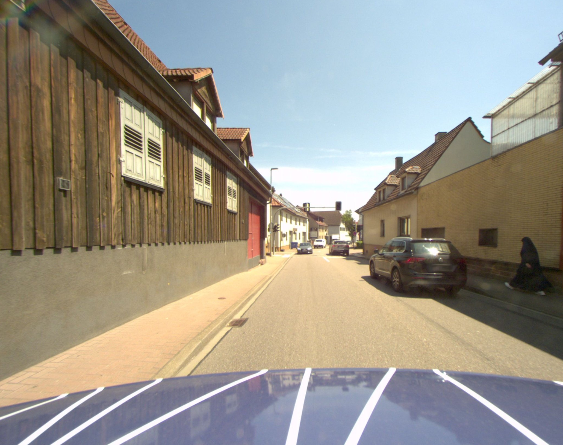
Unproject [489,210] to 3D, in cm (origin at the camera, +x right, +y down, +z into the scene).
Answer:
(753, -44, 822)

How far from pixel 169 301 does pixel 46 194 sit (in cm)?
309

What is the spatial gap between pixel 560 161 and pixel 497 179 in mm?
2171

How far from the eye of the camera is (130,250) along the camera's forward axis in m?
4.55

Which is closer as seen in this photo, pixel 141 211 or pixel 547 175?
pixel 141 211

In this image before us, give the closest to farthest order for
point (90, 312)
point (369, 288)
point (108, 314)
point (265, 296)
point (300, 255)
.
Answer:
point (90, 312)
point (108, 314)
point (265, 296)
point (369, 288)
point (300, 255)

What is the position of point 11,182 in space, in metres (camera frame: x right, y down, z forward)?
(-2.77, -0.39, 2.98)

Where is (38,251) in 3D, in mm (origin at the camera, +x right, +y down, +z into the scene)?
(-2746, 355, 3165)

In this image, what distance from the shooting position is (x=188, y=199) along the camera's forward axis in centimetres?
665

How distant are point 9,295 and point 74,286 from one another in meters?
0.71

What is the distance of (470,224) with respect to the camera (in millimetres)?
9218

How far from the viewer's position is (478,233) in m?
8.75

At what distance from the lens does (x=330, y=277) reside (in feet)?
35.6

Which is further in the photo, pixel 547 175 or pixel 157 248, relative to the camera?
pixel 547 175

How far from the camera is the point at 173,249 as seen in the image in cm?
598

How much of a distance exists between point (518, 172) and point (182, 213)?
982 centimetres

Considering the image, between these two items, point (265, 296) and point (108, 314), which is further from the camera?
point (265, 296)

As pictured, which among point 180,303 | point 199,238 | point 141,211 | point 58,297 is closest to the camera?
point 58,297

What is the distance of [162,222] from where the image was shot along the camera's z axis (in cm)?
552

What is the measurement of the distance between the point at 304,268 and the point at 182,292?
9317 mm

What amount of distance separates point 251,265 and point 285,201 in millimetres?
38236

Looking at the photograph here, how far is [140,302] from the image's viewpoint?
477cm

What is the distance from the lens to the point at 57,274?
11.1 ft
